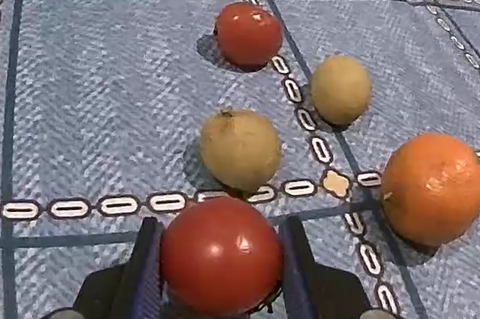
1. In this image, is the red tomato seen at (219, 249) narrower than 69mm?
yes
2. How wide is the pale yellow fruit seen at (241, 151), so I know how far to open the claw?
28mm
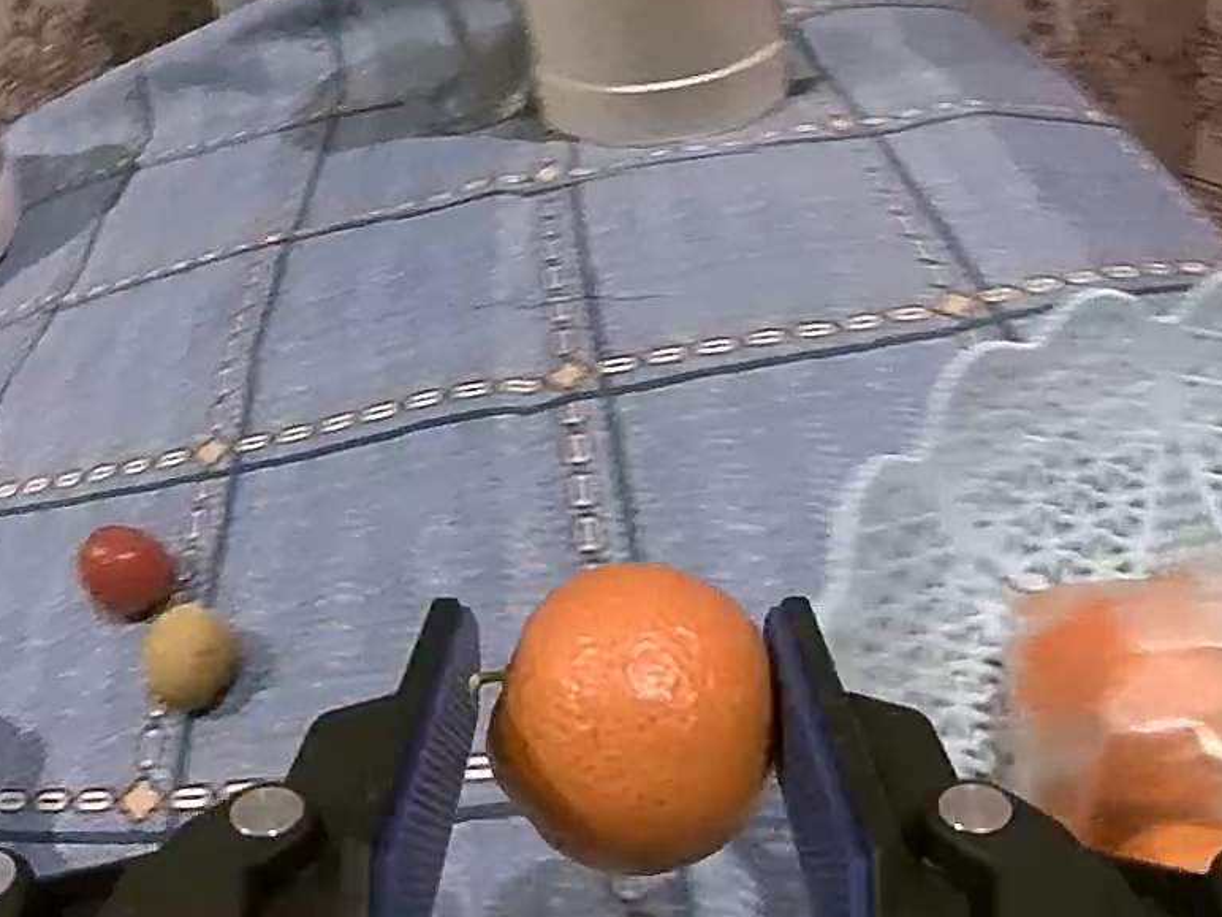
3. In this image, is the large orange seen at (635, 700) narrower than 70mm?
yes
